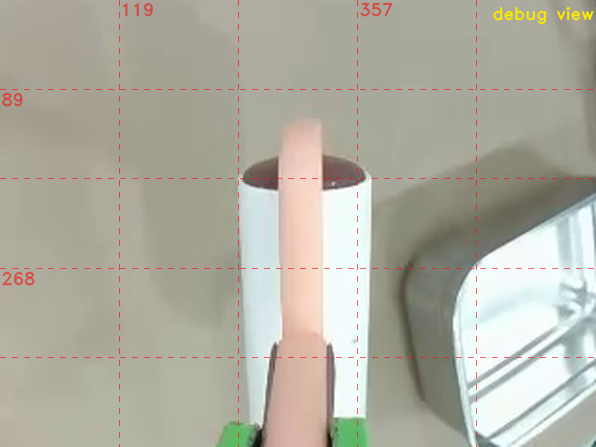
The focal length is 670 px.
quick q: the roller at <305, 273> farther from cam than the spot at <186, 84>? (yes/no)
no
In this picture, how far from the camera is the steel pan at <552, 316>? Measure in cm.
Depth: 44.6 cm.
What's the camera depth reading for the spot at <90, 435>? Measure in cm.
It's roughly 29.7 cm from the lens.
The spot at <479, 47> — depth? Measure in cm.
37.2 cm or so.
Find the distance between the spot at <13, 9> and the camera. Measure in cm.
The camera is 25.0 cm from the spot at <13, 9>.
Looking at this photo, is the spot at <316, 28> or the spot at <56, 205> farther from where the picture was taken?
The spot at <316, 28>, by depth.
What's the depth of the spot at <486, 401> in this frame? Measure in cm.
About 40.6 cm.
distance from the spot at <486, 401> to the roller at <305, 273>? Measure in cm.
Roughly 27.1 cm.
